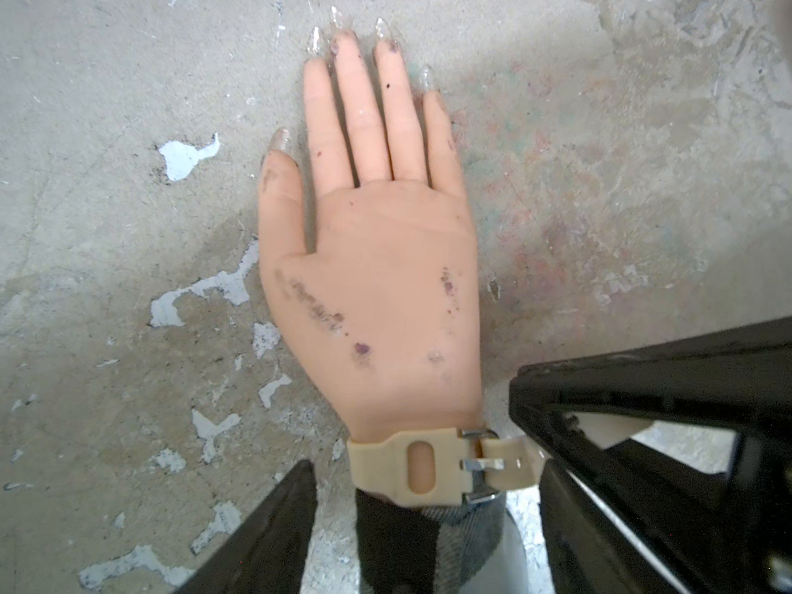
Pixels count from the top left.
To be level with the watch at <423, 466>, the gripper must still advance 0.8 centimetres.
